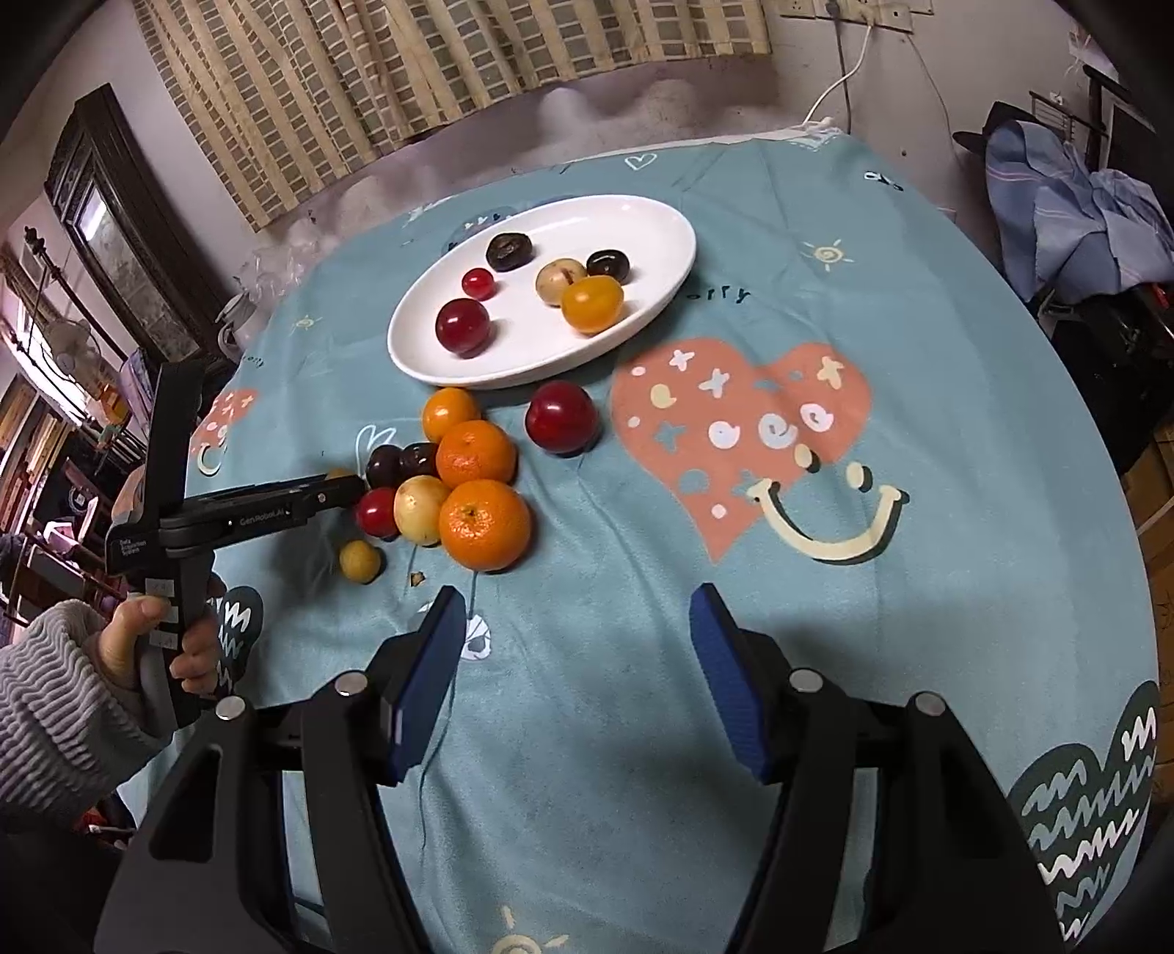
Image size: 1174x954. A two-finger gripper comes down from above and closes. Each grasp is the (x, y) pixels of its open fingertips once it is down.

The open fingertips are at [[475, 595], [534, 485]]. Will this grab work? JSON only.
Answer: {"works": true}

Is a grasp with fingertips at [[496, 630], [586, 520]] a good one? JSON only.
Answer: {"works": false, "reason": "misses"}

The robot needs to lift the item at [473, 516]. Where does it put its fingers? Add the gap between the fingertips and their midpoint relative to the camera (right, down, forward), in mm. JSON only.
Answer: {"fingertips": [[451, 583], [536, 486]], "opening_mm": 67, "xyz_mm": [-44, 28, 225]}

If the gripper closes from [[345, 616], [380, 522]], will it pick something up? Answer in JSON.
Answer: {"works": false, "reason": "blocked"}

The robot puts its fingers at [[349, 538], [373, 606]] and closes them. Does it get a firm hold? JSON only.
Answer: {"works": true}

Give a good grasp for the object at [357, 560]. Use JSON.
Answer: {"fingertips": [[338, 554], [396, 577]]}

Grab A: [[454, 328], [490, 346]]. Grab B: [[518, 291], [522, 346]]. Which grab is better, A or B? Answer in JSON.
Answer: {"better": "A", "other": "misses"}

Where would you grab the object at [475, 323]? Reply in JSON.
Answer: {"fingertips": [[451, 374], [488, 305]]}

